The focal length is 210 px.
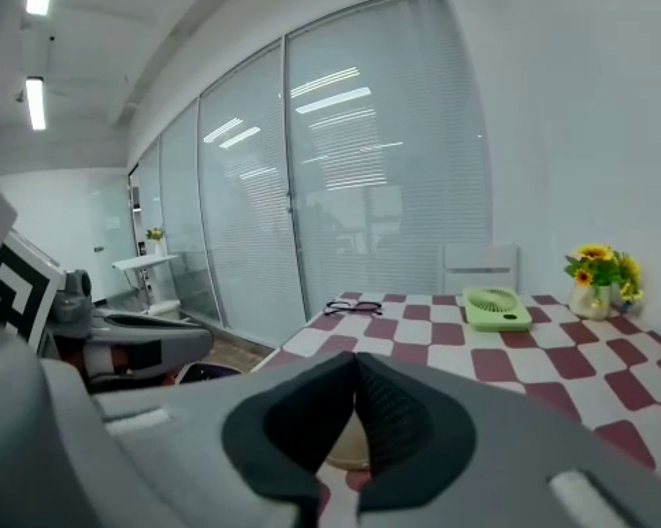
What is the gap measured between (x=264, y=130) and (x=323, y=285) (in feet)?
3.676

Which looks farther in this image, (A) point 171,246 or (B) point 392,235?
(A) point 171,246

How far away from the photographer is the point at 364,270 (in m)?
1.135

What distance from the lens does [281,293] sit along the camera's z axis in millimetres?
1487

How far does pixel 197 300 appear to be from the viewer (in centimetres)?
222.1

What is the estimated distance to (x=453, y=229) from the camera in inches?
33.84

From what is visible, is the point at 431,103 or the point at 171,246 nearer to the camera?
the point at 431,103

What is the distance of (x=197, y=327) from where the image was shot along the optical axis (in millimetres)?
168

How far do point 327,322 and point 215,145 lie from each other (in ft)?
6.001

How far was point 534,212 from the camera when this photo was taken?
0.635m

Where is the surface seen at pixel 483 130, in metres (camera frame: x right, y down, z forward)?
(0.673, -0.600, 0.670)

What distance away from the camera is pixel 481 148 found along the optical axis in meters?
0.707

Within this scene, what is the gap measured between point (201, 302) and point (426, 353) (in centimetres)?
248.3

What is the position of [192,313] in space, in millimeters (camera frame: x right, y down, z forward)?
(-1749, 635, 2390)

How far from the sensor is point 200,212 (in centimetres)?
177.6

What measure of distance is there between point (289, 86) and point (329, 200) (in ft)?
2.757
